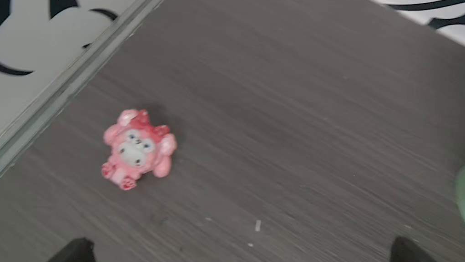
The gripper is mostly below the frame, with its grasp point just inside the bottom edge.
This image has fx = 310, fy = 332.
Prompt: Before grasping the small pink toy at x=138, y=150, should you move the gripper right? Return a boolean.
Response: false

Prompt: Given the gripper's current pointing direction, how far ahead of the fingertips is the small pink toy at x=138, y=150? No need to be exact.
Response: That'd be 7 in.

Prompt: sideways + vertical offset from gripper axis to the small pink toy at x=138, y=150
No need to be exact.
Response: Go 4 in to the left and 4 in down.

